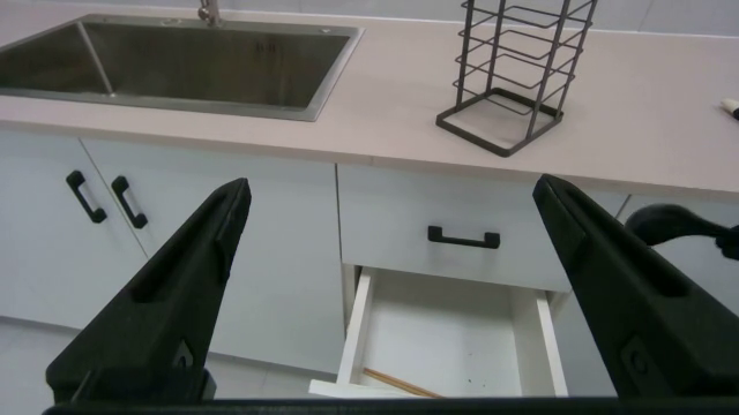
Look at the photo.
* **nearest pick (the point at (x=500, y=65), the point at (x=276, y=129)):** point at (x=276, y=129)
* **distance camera to the point at (x=101, y=175) (m):** 0.594
* **the point at (x=343, y=61) depth from viewpoint (m):** 0.696
* **measured depth of the point at (x=201, y=337) (m):** 0.092
* **farthest of the point at (x=238, y=221) and the point at (x=187, y=168):** point at (x=187, y=168)
* **the point at (x=101, y=175) to the point at (x=238, y=221) dist (m):** 0.608
